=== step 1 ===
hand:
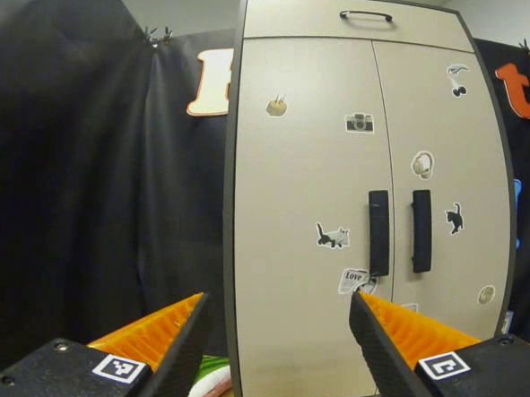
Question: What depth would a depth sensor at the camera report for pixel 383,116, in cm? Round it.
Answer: about 41 cm

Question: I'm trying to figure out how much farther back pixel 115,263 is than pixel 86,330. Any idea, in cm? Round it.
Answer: about 17 cm

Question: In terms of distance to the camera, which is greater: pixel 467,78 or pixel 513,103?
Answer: pixel 513,103

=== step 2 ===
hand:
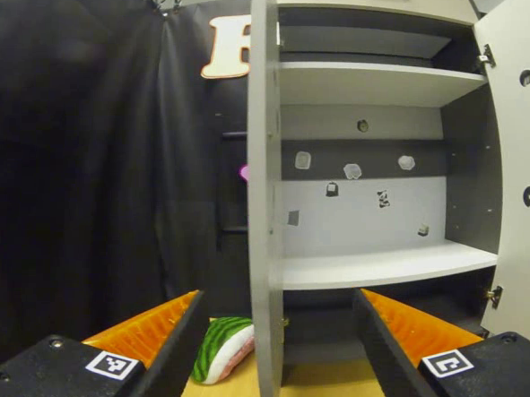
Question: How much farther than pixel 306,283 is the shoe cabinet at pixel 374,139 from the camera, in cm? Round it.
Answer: about 9 cm

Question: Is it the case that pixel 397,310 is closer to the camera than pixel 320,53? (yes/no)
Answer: yes

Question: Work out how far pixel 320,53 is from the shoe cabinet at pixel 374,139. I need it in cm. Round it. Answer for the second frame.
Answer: about 13 cm

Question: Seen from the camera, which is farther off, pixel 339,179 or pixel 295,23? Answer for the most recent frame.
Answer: pixel 339,179

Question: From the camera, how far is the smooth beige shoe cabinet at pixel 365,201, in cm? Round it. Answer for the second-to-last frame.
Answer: about 40 cm

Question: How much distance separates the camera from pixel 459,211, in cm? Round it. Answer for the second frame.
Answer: about 27 cm

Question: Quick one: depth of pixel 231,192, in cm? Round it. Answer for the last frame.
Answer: about 38 cm

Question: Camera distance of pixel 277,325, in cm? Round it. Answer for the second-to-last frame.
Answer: about 40 cm

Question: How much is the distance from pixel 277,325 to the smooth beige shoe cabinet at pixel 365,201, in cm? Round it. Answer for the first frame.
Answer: about 25 cm

